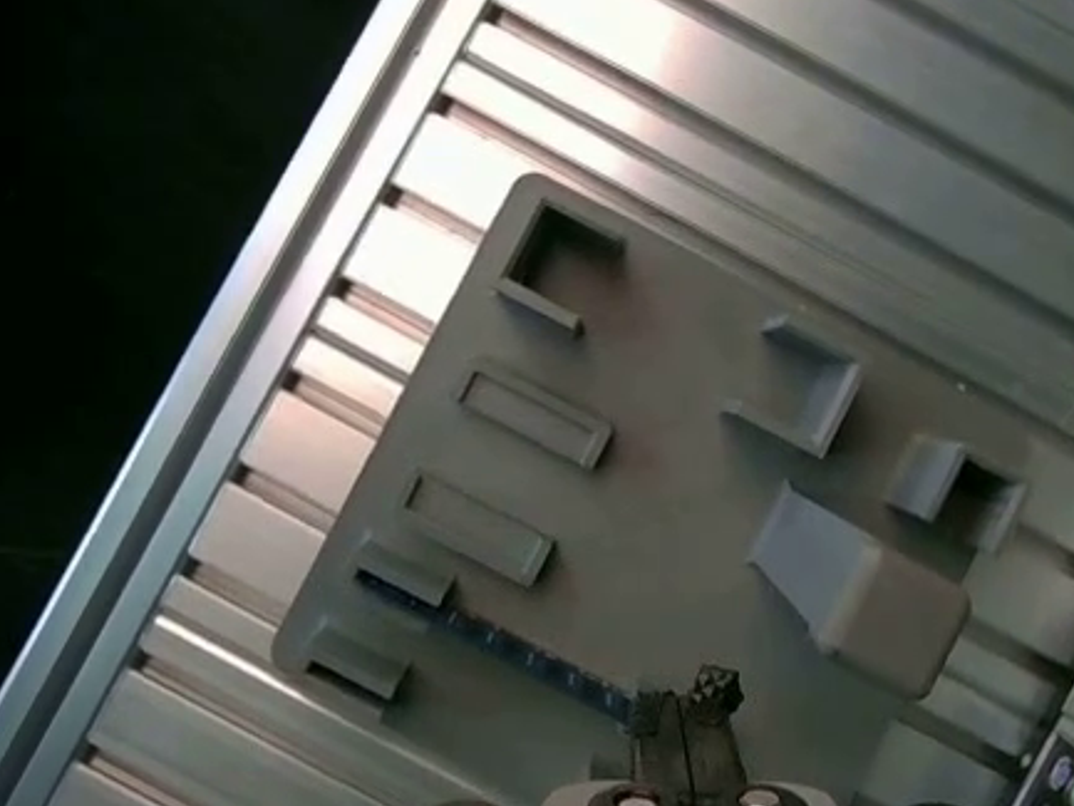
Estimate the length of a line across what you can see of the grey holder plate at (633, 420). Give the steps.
Physical span: about 20.7 cm
Edges: (538, 789), (795, 294)
Span in the image = sqrt((795 - 538)^2 + (789 - 294)^2) = 558 px
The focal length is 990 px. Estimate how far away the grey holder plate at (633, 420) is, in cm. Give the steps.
Distance from the camera = focal length * physical span / span in the image = 990 * 20.7 / 558 = 36.7 cm
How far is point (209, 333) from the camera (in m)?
0.37
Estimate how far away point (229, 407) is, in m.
0.37
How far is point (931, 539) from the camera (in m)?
0.36
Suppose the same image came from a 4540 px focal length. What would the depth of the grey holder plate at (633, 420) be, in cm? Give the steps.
Distance from the camera = focal length * physical span / span in the image = 4540 * 20.7 / 558 = 168.4 cm
